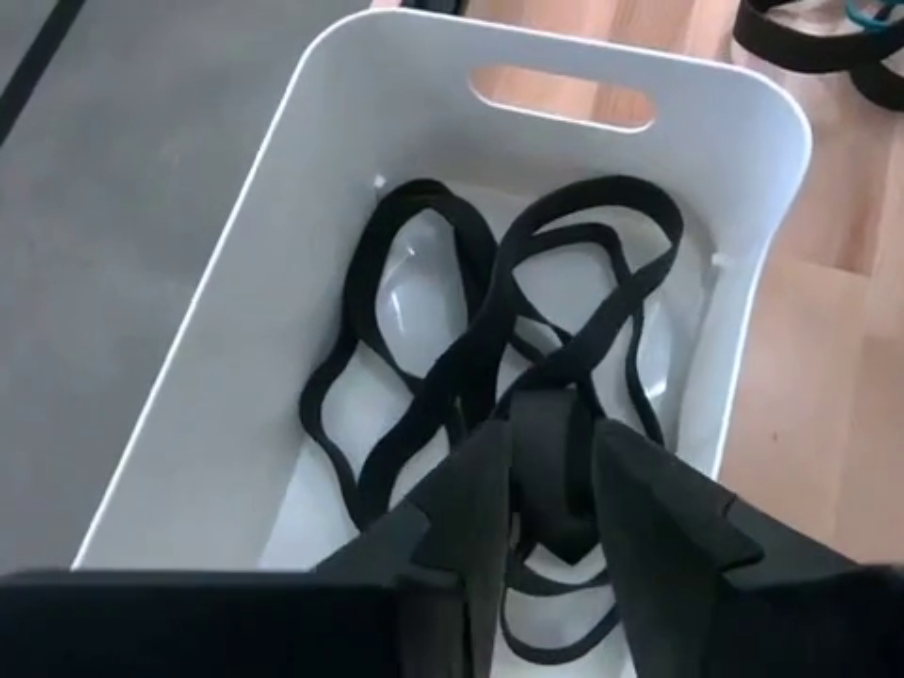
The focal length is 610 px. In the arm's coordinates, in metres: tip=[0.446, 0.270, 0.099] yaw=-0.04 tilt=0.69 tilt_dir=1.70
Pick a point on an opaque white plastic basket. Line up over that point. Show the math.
Opaque white plastic basket: at (223, 501)
Spot straight below the gripper: (571, 488)
Gap right in the picture ≈ -0.104 m
Gap up in the picture ≈ -0.003 m
Picture right, in the arm's axes = (cos(yaw), sin(yaw)) = (cos(-0.04), sin(-0.04)) = (0.999, -0.040)
Picture up, in the arm's axes = (-sin(yaw), cos(yaw)) = (0.040, 0.999)
Move = gap right * picture right + gap up * picture up = -0.104 * (0.999, -0.040) + (-0.003) * (0.040, 0.999) = (-0.104, 0.001) m
New position = tip + move = (0.446, 0.270) + (-0.104, 0.001) = (0.342, 0.271) m
Distance to move = sqrt((-0.104)^2 + 0.001^2) = 0.104 m
Lined up before the move (within 0.02 m)? 0.104 >= 0.02, so no
